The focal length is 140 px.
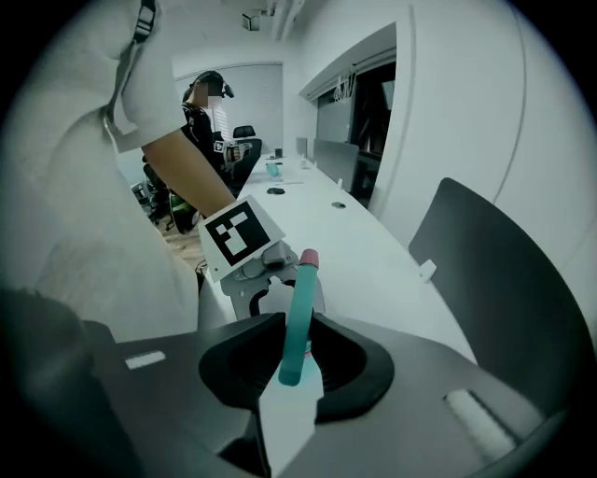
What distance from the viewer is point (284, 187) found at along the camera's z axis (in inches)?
31.21

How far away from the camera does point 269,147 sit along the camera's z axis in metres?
2.33

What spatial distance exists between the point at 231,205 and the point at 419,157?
2.467ft

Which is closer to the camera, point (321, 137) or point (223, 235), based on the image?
point (223, 235)

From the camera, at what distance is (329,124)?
174.2 centimetres

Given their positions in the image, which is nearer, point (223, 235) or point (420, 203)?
point (223, 235)

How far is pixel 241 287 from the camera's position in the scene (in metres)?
0.16

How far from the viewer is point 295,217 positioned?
534 mm

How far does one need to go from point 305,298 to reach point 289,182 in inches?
34.34

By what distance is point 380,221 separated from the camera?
78.3 centimetres

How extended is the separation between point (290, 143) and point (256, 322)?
116.40 inches

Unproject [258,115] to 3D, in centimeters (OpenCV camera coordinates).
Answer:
(-69.2, -223.5, 193.2)

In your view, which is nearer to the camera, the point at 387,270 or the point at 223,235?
the point at 223,235

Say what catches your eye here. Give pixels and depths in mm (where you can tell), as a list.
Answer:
- person (206, 123)
- pink nozzle (309, 257): 116 mm

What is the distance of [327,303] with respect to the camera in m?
0.28

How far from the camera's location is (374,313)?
0.26 metres

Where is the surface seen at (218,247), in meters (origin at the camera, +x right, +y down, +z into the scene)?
(-0.080, 0.006, 0.131)

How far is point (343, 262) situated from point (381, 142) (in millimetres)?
1460
